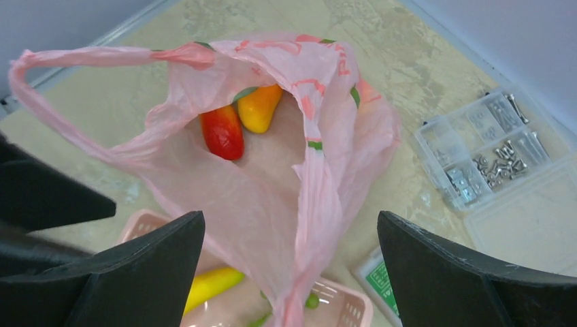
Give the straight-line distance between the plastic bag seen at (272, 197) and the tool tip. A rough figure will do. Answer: Approximately 22 cm.
